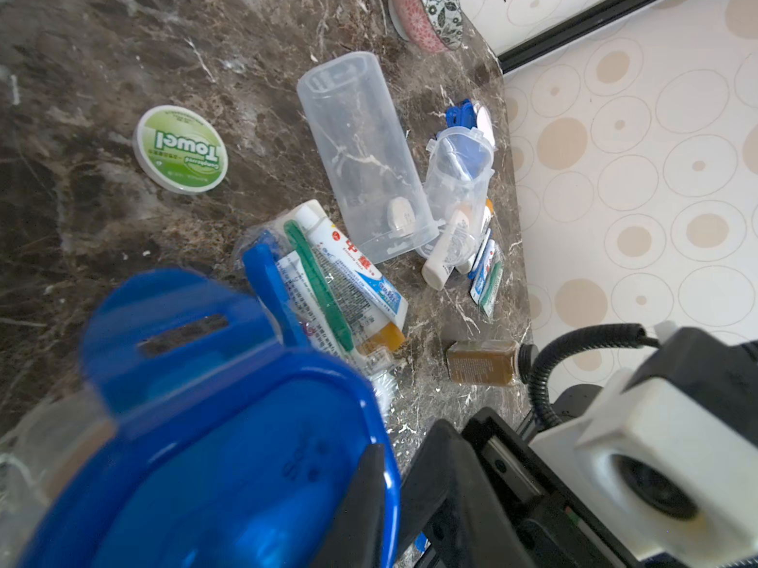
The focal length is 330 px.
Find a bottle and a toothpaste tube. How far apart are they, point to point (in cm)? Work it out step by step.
Bottle: at (491, 363), depth: about 38.4 cm
Toothpaste tube: at (326, 239), depth: about 21.3 cm
Difference in the image plane: about 19.0 cm
Depth difference = 38.4 - 21.3 = 17.1 cm
Total distance = sqrt(difference in the image plane^2 + depth difference^2) = sqrt(19.0^2 + 17.1^2) = 25.6 cm
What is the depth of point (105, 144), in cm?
16.8
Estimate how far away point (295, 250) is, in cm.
21.1
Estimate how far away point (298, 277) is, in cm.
20.8
